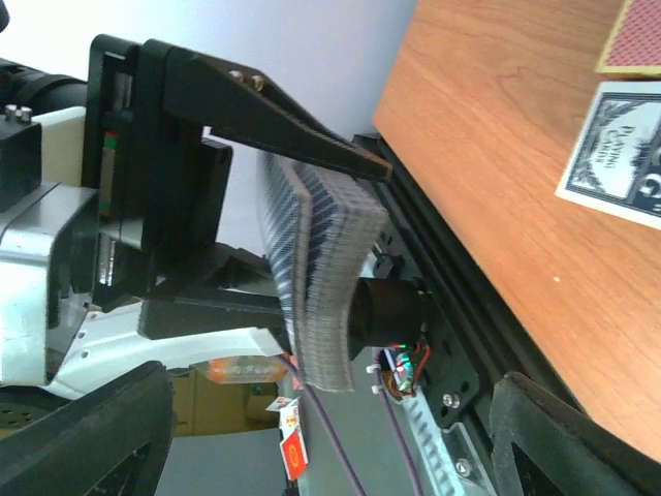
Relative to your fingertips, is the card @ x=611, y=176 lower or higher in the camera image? higher
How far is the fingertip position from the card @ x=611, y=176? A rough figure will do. 19 cm
